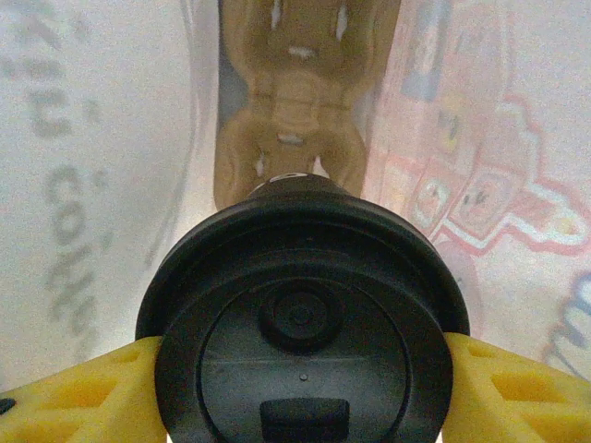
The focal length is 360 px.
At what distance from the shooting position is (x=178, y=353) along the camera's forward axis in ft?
0.256

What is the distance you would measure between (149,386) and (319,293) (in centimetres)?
4.3

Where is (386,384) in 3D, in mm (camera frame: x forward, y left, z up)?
(81, -20, -37)

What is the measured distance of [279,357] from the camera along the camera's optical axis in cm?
8.1

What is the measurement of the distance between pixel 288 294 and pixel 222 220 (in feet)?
0.074

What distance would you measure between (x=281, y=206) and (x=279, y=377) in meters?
0.039

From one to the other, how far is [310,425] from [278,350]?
0.067ft

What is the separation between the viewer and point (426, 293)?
84 mm

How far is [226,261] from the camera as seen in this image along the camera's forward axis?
7.9 centimetres

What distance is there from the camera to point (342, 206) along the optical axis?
0.081m

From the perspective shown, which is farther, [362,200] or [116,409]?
[362,200]

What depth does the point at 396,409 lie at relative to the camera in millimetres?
83

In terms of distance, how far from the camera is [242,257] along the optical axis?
0.254 ft

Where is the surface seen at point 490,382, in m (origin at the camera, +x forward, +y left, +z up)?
(0.068, -0.037, -0.031)

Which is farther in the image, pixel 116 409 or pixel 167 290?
pixel 167 290

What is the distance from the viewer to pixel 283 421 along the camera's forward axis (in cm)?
8.3

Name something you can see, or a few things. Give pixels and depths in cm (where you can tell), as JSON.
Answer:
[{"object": "white paper bag", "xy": [83, 185]}, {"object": "takeout coffee", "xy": [303, 332], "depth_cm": 8.0}]
